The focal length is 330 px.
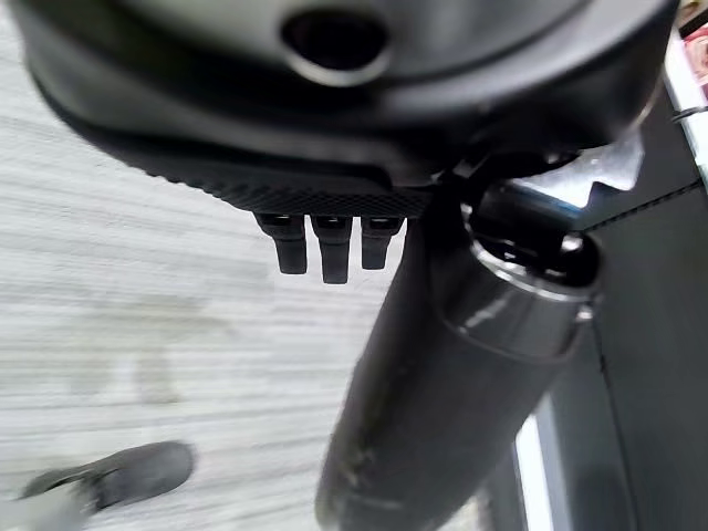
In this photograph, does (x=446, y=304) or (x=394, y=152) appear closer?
(x=394, y=152)

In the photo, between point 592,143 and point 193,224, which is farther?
point 193,224

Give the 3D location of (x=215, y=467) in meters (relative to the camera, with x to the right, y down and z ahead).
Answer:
(-0.246, 0.300, 0.532)

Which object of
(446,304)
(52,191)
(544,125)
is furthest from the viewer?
(52,191)

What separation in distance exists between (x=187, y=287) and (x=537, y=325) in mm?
603

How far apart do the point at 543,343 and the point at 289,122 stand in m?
0.072

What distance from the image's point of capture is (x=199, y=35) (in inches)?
1.83

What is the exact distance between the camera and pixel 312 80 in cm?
5.3

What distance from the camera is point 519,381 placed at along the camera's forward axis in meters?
0.084

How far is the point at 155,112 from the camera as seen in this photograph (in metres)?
0.057

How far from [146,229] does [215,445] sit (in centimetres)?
37.2

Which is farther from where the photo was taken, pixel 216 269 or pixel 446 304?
pixel 216 269

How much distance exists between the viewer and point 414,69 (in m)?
0.052

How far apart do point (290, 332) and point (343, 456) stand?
21.10 inches

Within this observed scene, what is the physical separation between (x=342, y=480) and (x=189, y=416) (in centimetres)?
52.6

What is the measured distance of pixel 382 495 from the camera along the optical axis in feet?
0.347

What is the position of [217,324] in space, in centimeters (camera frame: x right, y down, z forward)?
(-26.3, 8.1, 57.8)

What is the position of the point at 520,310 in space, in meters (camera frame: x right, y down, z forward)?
(0.034, 0.007, 0.077)

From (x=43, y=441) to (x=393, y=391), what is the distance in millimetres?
607

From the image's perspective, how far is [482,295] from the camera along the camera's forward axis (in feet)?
0.266

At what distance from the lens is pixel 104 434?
481 mm

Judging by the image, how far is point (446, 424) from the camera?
9.5 centimetres

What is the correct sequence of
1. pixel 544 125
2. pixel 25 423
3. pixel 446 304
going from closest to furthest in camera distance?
pixel 544 125 < pixel 446 304 < pixel 25 423
